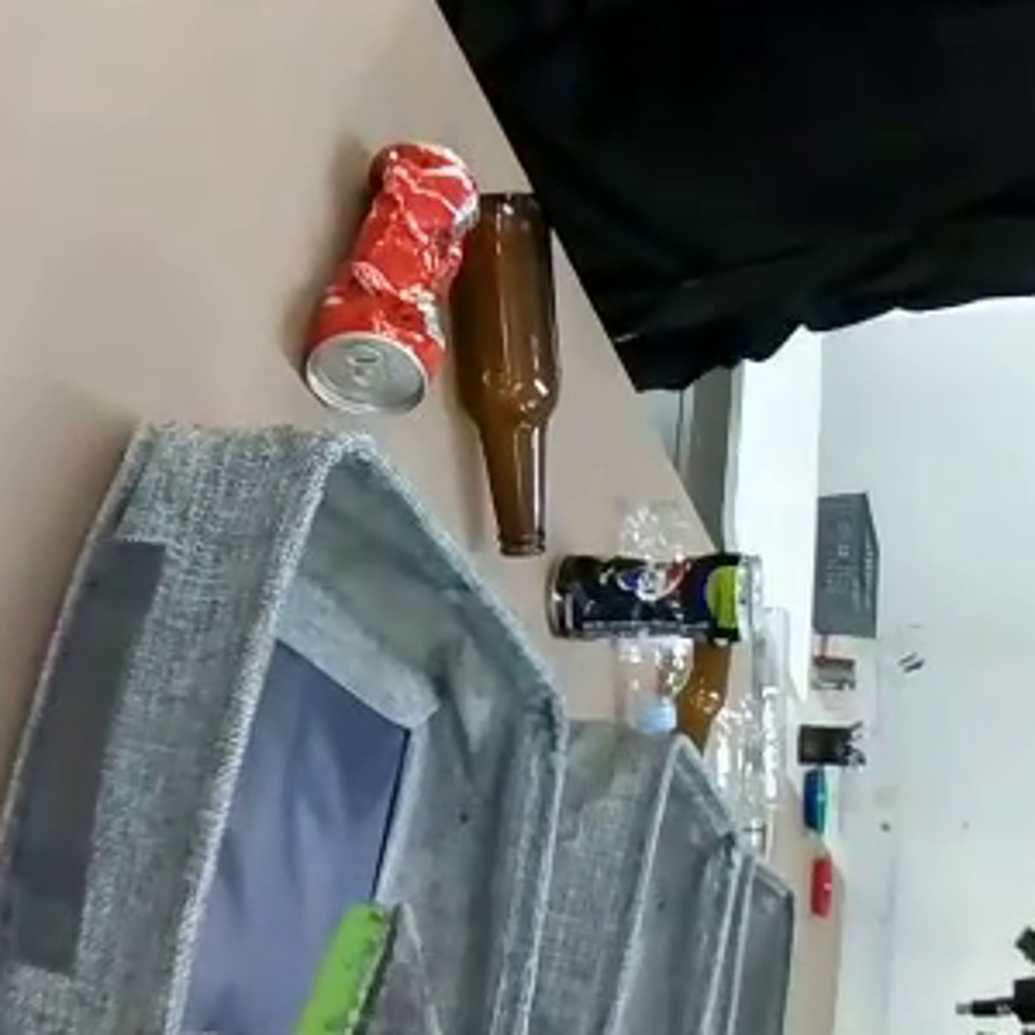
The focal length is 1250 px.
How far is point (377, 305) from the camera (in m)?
0.508
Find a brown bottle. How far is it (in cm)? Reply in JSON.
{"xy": [508, 291], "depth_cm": 63.6}
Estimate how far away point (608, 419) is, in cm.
90.9
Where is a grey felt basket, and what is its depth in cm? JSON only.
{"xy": [239, 543], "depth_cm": 35.3}
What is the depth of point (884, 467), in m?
3.506
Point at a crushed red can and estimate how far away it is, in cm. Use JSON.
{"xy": [377, 326], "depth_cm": 50.3}
